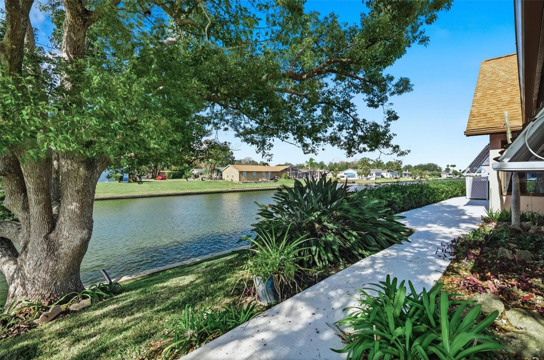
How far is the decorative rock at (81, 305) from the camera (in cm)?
352.7
